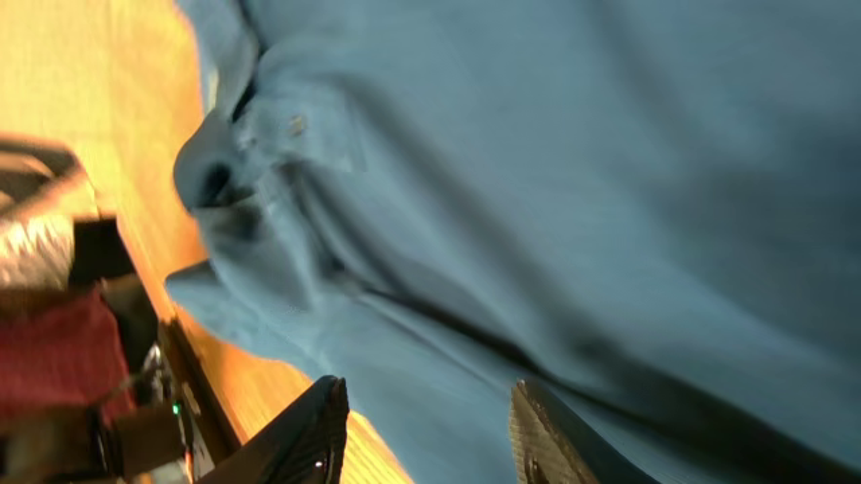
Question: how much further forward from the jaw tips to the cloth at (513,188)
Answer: about 0.080 m

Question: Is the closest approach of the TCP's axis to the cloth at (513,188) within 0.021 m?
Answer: no

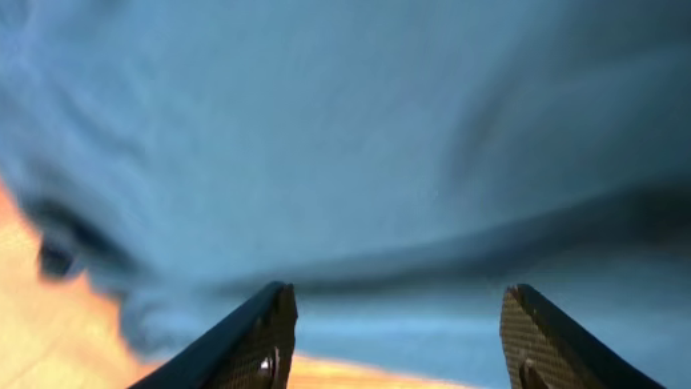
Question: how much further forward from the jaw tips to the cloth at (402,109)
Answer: about 0.075 m

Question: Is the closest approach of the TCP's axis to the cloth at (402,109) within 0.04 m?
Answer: yes

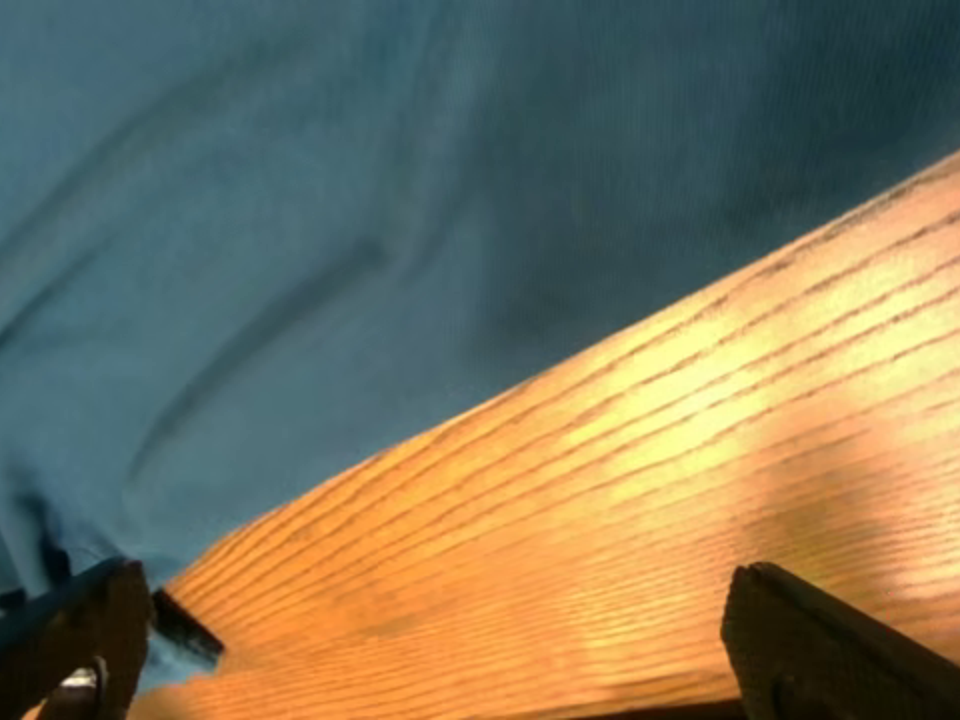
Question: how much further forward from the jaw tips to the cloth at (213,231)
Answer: about 0.150 m

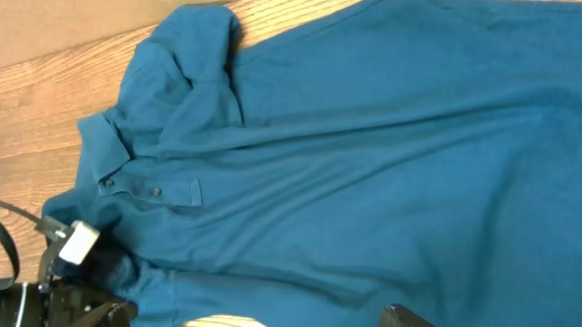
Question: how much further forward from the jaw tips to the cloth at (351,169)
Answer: about 0.294 m

